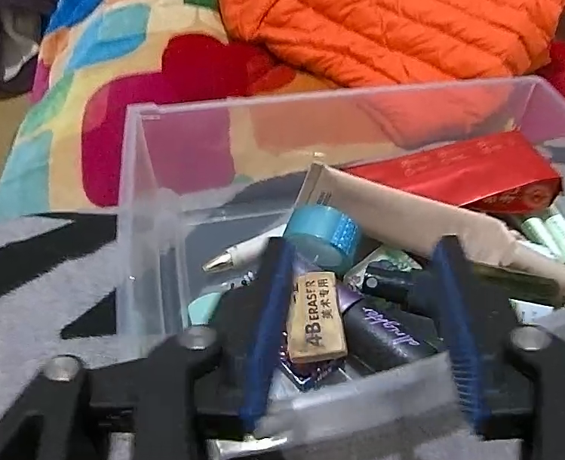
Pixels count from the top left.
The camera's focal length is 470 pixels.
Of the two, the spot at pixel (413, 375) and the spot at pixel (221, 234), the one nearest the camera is the spot at pixel (413, 375).
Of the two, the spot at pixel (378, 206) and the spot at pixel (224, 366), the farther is the spot at pixel (378, 206).
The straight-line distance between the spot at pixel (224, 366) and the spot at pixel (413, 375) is 8.1 centimetres.
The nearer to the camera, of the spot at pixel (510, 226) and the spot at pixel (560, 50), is the spot at pixel (510, 226).
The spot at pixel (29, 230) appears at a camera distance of 26.9 centimetres.
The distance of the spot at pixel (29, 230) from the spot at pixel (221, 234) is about 12.8 centimetres.
